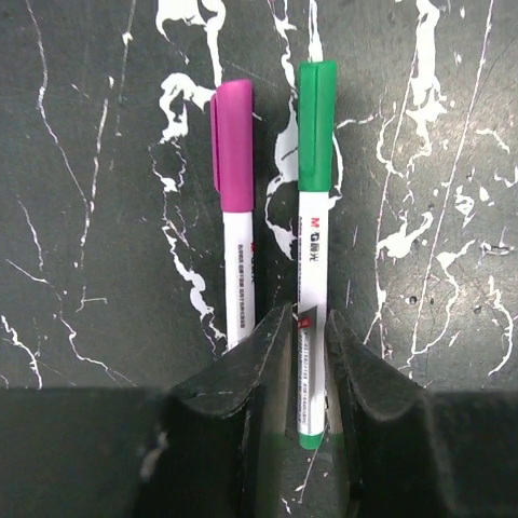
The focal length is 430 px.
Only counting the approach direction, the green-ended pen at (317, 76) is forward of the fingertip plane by 42 mm.
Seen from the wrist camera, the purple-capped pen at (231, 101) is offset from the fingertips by 24 mm left.
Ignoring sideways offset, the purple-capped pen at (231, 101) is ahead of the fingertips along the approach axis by 43 mm.
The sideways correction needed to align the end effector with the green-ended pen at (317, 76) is 3 mm right.
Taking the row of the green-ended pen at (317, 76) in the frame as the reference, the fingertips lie below it.
